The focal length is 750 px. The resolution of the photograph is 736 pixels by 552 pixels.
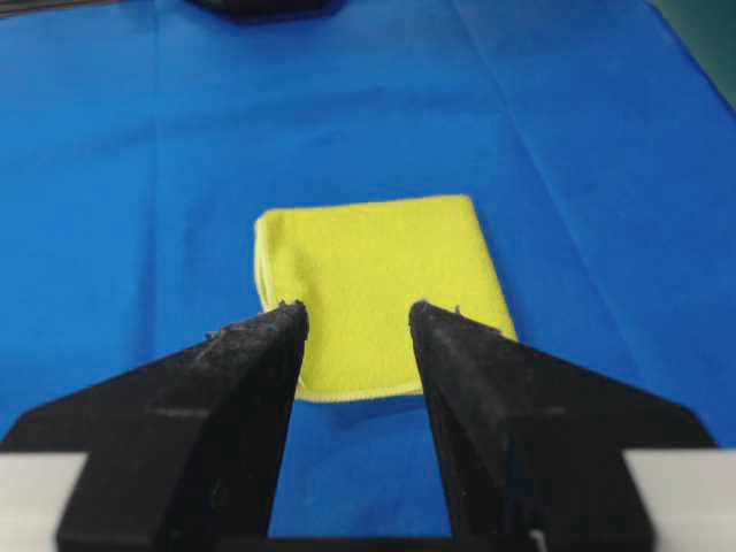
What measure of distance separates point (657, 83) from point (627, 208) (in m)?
0.17

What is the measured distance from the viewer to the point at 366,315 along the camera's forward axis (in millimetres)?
441

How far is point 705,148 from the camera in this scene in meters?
0.56

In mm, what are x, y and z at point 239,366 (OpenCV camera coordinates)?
(-18, 12, 108)

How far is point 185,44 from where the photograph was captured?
2.296ft

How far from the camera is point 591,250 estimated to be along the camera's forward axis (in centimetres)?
49.3

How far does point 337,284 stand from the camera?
1.491 feet

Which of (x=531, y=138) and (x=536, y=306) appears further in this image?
(x=531, y=138)

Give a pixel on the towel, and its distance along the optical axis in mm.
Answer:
(386, 289), 456 mm

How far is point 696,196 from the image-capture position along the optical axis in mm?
527

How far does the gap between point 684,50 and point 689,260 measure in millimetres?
271

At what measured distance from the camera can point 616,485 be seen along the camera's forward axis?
0.08m

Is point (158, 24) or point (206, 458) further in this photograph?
point (158, 24)

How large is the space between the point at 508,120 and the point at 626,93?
0.11 m

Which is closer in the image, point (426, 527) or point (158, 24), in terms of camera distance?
point (426, 527)

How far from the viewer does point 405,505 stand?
0.38 m

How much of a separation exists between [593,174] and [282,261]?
0.800 feet

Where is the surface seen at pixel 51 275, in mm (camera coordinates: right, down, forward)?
(-208, -7, 497)
